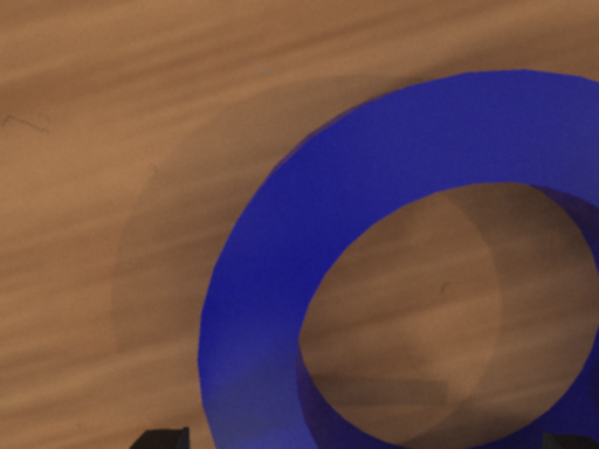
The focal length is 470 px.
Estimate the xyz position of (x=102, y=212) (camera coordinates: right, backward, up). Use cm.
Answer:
(-4.7, -11.2, 0.3)

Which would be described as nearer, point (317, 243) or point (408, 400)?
point (317, 243)

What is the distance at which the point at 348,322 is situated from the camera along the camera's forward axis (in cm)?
11.8

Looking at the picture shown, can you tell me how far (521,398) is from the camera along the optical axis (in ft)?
0.402

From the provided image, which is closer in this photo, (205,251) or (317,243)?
(317,243)

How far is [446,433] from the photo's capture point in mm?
125

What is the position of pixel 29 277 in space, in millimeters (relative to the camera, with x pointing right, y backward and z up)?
(-67, -116, -13)

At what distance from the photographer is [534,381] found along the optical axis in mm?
122

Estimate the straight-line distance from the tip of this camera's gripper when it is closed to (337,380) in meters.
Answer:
0.021

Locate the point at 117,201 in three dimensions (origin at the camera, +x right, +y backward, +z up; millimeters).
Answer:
(-43, -111, 5)

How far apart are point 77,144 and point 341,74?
63 mm

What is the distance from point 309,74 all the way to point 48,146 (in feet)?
0.205

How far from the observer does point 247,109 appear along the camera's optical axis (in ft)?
0.349

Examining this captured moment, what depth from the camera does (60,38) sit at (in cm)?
10.3

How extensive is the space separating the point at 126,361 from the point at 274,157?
0.213 feet

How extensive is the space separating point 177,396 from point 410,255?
71 mm

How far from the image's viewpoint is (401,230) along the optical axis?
11.3 cm

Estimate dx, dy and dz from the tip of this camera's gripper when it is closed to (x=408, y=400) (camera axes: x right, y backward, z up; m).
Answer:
(0.014, -0.020, 0.002)

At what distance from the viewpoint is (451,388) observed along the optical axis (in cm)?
12.2

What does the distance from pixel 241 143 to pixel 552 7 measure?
0.074 meters

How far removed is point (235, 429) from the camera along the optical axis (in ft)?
0.320
